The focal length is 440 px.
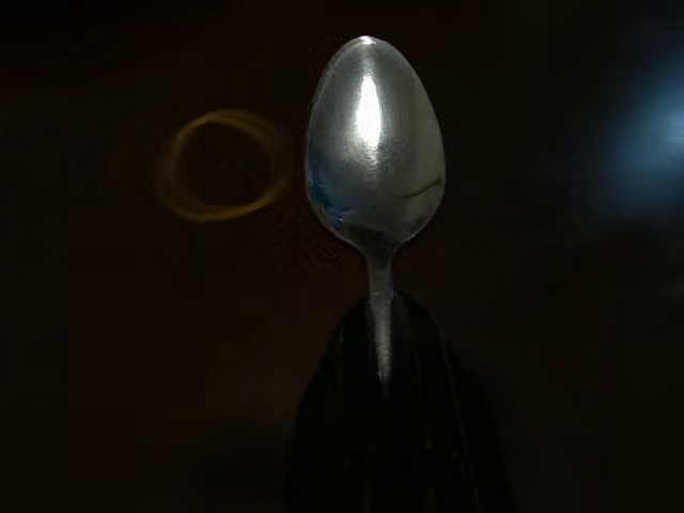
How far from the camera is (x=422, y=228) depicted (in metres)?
0.11

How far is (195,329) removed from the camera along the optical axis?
0.12 meters

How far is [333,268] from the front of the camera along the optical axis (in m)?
0.11

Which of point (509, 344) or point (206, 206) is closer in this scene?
point (509, 344)

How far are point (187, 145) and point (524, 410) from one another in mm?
122

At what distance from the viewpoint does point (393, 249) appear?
0.373 feet

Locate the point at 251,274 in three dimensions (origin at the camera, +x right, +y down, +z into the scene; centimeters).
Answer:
(-2.6, 0.6, 12.3)

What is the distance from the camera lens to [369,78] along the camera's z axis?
0.12 meters

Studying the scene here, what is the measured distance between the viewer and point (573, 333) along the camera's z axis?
103 mm

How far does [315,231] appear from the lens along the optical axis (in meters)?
0.11

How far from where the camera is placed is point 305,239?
0.376 feet

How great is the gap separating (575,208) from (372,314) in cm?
6.4

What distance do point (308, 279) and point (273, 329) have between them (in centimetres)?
1.5

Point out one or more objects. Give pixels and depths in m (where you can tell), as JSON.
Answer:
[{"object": "yellow rubber band", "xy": [219, 167]}, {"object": "metal spoon", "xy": [373, 151], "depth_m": 0.112}]

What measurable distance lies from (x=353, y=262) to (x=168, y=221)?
60 millimetres

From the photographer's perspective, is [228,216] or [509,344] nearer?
[509,344]

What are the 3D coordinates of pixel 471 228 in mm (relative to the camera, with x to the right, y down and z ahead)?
(32, -7, 112)
